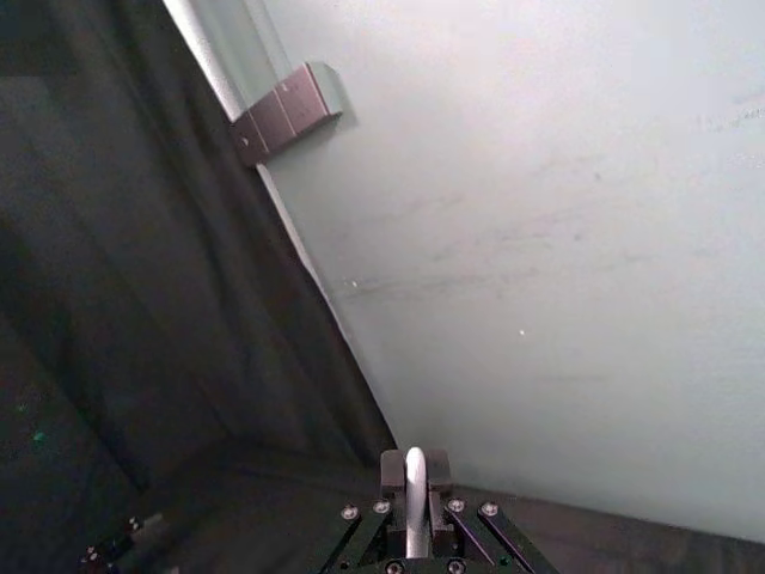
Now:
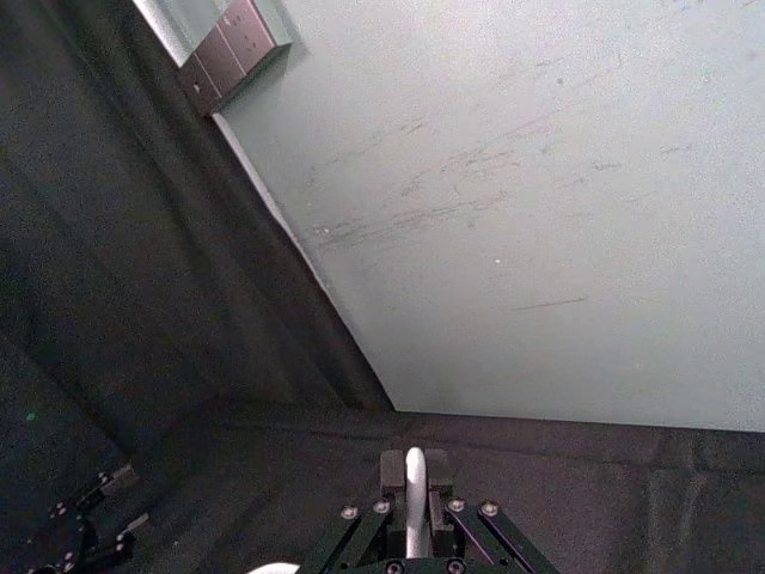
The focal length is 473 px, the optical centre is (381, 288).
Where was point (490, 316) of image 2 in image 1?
[509, 383]
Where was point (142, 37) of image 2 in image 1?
[201, 91]
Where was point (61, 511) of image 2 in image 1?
[92, 556]
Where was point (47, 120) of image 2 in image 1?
[104, 161]
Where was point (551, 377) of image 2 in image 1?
[565, 449]
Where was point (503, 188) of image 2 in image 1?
[534, 266]
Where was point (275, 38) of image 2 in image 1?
[328, 107]
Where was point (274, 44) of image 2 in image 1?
[327, 112]
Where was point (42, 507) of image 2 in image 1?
[49, 538]
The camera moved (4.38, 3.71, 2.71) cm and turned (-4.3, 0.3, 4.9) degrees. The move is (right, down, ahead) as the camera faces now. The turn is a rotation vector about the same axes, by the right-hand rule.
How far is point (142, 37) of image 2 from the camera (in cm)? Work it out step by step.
Match in image 1: (201, 91)
Lens distortion: small
Without the rotation = (201, 91) rotated by (4.3, -0.3, -4.9) degrees = (174, 65)
Shift in x = 174 − 142 = 32 px
Pixels from centre = 174 − 381 = -207 px
Depth = (focal length × move right − pixels from centre × move ahead) ÷ shift = (473 × 4.38 − (-207) × 2.71) ÷ 32 = (2071.74 − (-560.97)) ÷ 32 = 2632.71 ÷ 32 = 82.3 cm
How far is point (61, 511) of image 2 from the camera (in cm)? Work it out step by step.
Match in image 1: (92, 556)
Lens distortion: small
Without the rotation = (92, 556) rotated by (4.3, -0.3, -4.9) degrees = (122, 534)
Shift in x = 122 − 61 = 61 px
Pixels from centre = 122 − 381 = -259 px
Depth = (focal length × move right − pixels from centre × move ahead) ÷ shift = (473 × 4.38 − (-259) × 2.71) ÷ 61 = (2071.74 − (-701.89)) ÷ 61 = 2773.63 ÷ 61 = 45.5 cm
